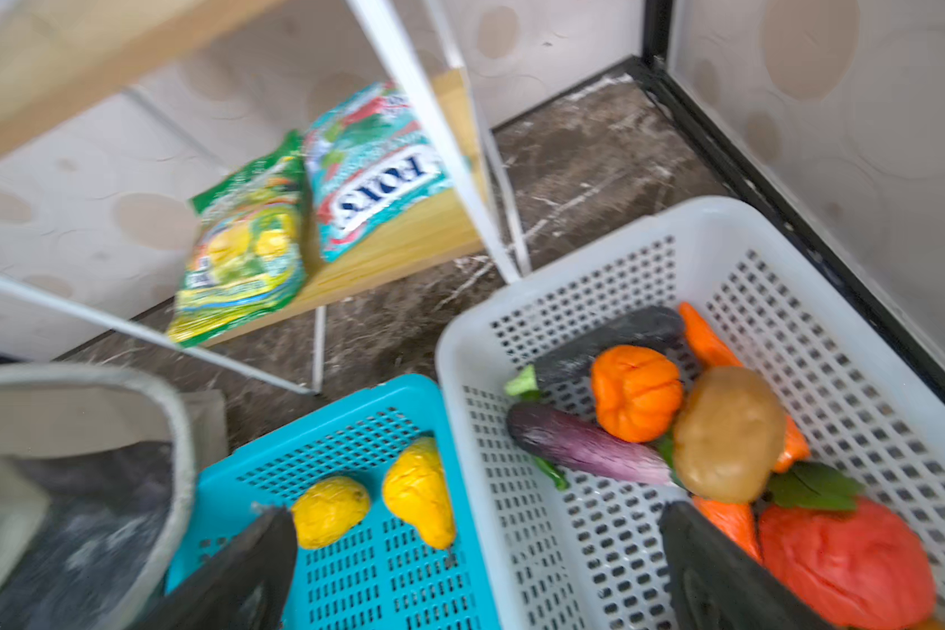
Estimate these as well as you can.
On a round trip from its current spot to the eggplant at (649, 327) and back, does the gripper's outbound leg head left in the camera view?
no
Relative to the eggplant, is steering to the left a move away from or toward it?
away from
